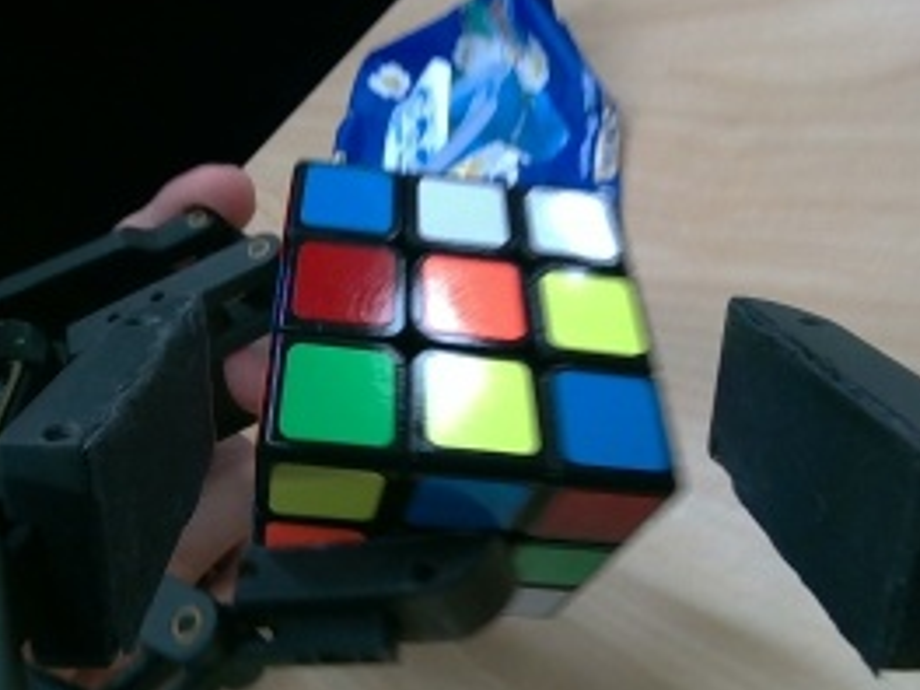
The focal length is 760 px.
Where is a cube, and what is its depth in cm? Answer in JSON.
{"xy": [456, 359], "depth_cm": 10.5}
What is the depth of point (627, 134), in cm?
31.1
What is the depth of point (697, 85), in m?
0.308
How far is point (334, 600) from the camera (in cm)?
10.5
